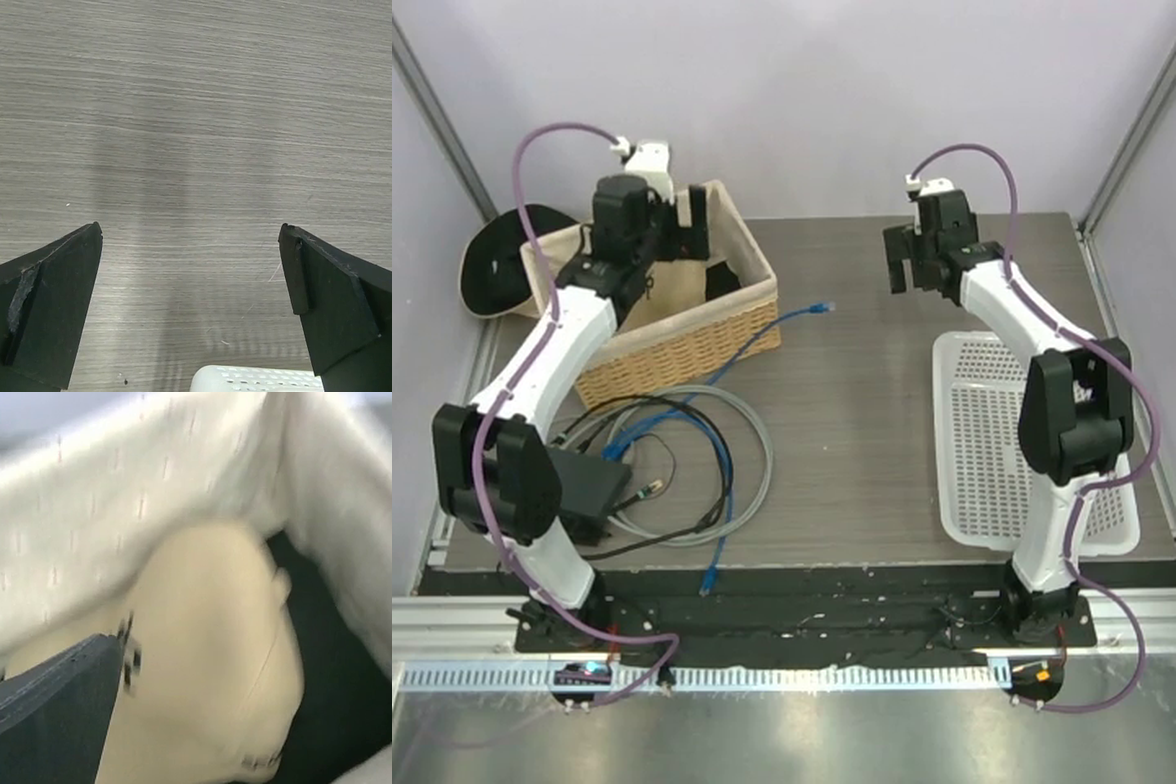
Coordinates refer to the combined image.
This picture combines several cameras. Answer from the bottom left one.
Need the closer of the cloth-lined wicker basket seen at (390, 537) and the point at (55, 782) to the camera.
point at (55, 782)
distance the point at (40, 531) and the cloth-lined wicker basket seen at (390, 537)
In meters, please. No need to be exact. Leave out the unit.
0.19
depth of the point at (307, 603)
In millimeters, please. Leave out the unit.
381
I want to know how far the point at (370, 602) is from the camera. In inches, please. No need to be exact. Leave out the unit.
12
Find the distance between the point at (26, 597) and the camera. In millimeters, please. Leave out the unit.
318
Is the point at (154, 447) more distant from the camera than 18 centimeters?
Yes.
